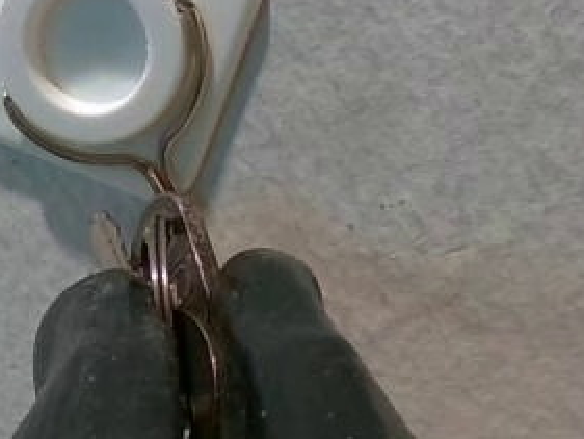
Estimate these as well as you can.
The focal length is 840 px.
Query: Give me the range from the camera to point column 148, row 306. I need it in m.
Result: 0.096 m
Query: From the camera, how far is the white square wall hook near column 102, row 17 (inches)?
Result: 4.7 in
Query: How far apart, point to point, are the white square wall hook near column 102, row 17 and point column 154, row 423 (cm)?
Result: 7.1 cm
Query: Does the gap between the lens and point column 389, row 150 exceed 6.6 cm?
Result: yes
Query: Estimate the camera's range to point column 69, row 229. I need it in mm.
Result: 136 mm
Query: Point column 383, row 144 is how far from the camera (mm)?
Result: 127 mm
